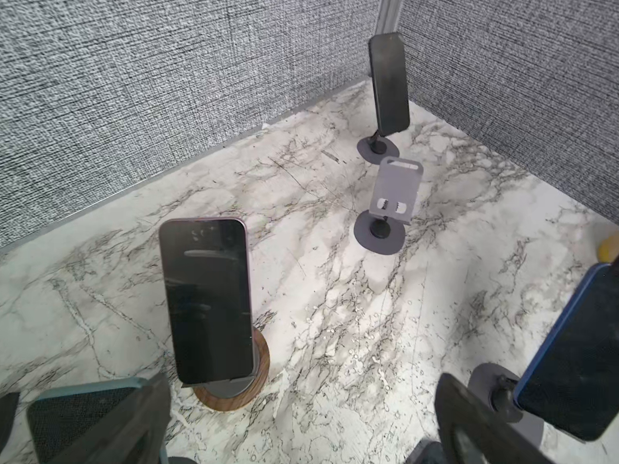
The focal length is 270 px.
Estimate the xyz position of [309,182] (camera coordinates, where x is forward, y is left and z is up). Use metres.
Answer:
(0.482, 0.001, 0.083)

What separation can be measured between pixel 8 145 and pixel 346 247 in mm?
480

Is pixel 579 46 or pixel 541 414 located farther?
pixel 579 46

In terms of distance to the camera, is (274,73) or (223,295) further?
(274,73)

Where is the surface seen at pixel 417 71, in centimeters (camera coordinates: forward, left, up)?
(67.1, -26.4, 37.0)

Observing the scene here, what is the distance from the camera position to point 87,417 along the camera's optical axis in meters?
0.155

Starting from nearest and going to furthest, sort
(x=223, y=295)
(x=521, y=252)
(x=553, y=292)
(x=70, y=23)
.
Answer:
(x=223, y=295) < (x=70, y=23) < (x=553, y=292) < (x=521, y=252)

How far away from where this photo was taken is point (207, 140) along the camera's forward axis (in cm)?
53.0

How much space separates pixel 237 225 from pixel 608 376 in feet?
1.122

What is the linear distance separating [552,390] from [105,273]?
0.528 meters

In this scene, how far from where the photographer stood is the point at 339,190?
18.78 inches

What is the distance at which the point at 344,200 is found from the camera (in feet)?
1.528

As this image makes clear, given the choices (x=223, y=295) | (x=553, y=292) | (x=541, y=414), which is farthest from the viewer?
(x=553, y=292)

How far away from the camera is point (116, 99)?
394 millimetres

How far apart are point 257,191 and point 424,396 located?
36.2cm

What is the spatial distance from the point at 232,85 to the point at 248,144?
0.350ft

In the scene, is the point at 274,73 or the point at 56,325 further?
the point at 274,73

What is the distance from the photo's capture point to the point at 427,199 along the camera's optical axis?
483 millimetres

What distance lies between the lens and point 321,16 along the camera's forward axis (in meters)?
0.557

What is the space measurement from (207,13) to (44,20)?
209 millimetres

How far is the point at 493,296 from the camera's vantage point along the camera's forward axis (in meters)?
0.393

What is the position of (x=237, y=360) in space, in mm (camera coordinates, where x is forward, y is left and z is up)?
(245, 67, -112)

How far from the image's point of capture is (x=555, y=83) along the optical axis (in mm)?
515
